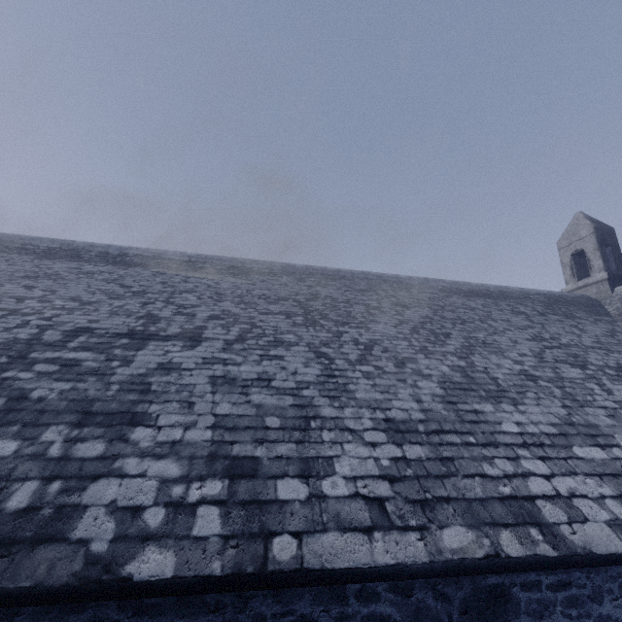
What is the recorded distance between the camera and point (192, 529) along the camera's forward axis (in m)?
3.05

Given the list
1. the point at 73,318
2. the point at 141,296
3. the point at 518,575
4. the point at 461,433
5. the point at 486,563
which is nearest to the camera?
the point at 486,563

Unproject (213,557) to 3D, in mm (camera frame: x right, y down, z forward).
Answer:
(-898, 2265, 2859)

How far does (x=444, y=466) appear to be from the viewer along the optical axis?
4.18 meters

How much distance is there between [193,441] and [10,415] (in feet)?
7.52

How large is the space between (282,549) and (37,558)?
2104 millimetres

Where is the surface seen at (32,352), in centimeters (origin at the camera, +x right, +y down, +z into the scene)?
(-451, 67, 504)

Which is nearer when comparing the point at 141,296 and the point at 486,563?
the point at 486,563

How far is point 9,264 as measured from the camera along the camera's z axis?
8.22m

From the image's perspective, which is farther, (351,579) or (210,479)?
(210,479)

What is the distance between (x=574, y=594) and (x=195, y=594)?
4066 millimetres

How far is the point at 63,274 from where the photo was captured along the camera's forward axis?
26.6 feet

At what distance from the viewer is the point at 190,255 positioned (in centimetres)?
1036

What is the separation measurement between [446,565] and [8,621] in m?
3.90

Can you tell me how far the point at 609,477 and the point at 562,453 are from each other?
577 millimetres

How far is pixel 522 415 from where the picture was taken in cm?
538

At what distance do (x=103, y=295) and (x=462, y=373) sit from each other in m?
8.10

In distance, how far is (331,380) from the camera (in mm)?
5441

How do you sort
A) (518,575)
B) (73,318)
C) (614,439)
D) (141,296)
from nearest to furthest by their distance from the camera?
(518,575) < (614,439) < (73,318) < (141,296)

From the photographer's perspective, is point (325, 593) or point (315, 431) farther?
point (315, 431)

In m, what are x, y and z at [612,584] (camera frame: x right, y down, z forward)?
(3.46, 3.14, 3.57)

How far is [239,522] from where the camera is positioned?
10.4 ft

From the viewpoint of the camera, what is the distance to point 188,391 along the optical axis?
4.70 metres
